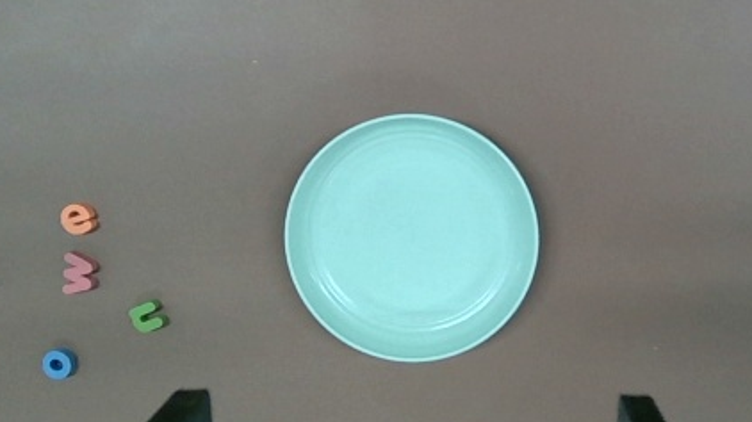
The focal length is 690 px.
> What's the minimum gripper opening that fits around the green plate near column 410, row 237?
A) 0.201 m
B) 0.384 m
A
> I'd like the distance from the camera to the green plate near column 410, row 237.
A) 0.848 m
B) 0.557 m
B
